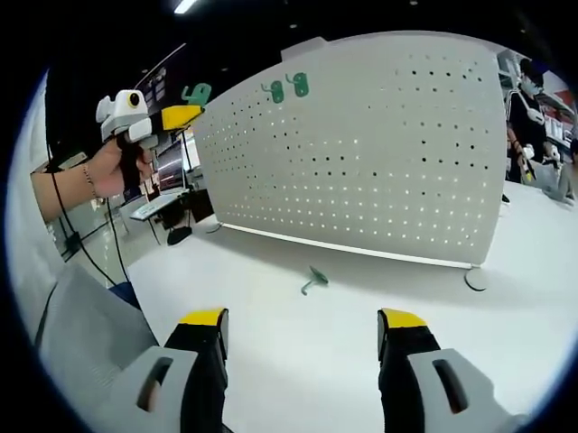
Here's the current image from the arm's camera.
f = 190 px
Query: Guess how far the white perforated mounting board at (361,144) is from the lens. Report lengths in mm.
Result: Close to 262mm.
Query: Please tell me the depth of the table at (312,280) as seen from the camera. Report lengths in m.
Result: 0.310m or so.
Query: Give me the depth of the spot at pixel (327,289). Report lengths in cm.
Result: Somewhere near 28.5cm.
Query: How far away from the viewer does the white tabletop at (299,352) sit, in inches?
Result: I'd estimate 7.5in.
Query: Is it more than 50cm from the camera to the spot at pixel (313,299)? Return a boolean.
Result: False
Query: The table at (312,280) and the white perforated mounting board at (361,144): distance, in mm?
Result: I'd say 231mm.
